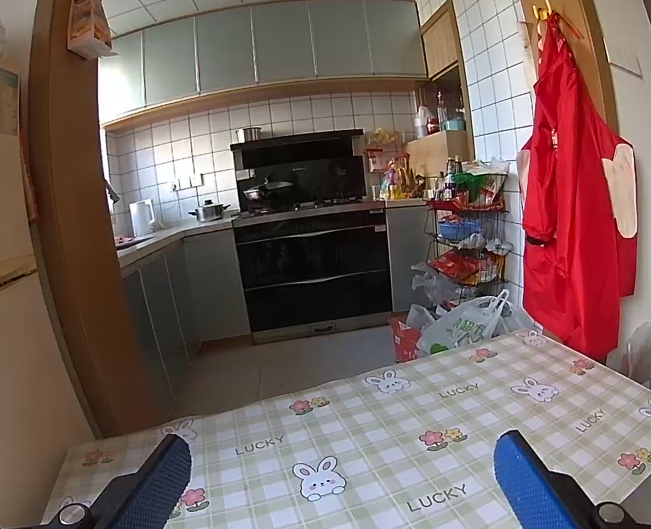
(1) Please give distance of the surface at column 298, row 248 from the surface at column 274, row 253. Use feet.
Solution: 0.5 feet
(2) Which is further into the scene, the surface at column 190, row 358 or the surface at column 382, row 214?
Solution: The surface at column 382, row 214
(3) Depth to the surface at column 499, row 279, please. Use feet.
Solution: 5.8 feet
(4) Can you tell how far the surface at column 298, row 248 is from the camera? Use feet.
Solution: 7.4 feet
